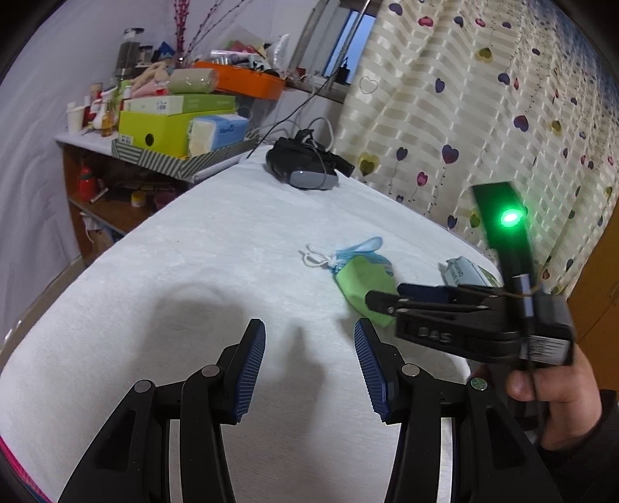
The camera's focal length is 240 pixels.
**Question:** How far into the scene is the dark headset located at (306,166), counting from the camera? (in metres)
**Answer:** 0.405 m

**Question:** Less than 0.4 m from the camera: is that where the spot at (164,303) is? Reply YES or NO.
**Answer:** YES

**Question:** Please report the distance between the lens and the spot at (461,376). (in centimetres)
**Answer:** 21.7 cm

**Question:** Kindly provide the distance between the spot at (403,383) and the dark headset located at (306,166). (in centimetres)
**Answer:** 39.9 cm

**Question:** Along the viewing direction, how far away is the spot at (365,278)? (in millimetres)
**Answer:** 247 mm

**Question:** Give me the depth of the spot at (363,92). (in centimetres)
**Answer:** 49.6 cm

